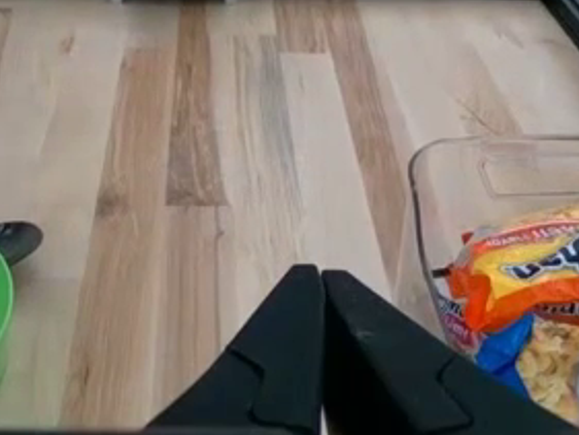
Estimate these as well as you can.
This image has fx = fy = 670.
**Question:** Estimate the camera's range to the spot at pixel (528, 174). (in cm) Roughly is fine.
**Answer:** I'd estimate 34 cm.

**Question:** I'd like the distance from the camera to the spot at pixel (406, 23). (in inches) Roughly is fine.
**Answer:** Its depth is about 24 in.

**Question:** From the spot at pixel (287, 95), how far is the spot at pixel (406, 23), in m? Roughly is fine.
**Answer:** Around 0.17 m.

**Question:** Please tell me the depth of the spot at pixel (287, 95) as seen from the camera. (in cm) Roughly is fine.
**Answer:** Approximately 52 cm.

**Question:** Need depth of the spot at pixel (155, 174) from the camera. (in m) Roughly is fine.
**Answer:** I'd say 0.45 m.

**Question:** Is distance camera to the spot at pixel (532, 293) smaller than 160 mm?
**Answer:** no

